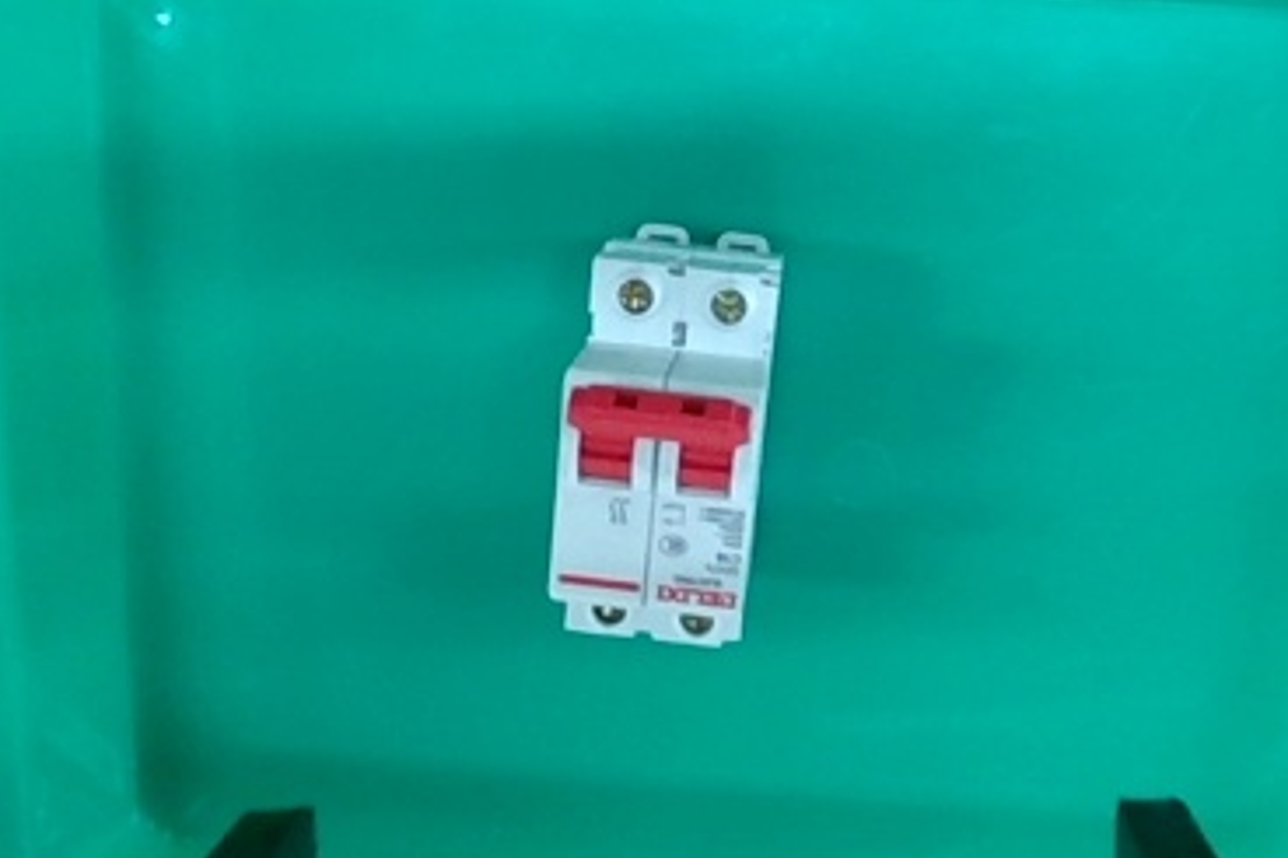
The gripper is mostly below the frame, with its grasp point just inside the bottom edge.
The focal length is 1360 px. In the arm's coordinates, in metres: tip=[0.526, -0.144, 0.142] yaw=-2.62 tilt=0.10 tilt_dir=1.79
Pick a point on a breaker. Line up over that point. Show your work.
Breaker: at (666, 446)
Spot straight below the gripper: (755, 564)
Error right in the picture ≈ -0.015 m
Error up in the picture ≈ 0.024 m
Picture right, in the arm's axes = (cos(yaw), sin(yaw)) = (cos(-2.62), sin(-2.62)) = (-0.867, -0.498)
Picture up, in the arm's axes = (-sin(yaw), cos(yaw)) = (0.498, -0.867)
Move = error right × picture right + error up × picture up = -0.015 × (-0.867, -0.498) + 0.024 × (0.498, -0.867) = (0.025, -0.013) m
Goal = tip + move = (0.526, -0.144) + (0.025, -0.013) = (0.551, -0.157) m
Distance to move = √(0.025² + (-0.013)²) = 0.028 m
Lined up before moving (within 0.02 m)? 0.028 ≥ 0.02, so no
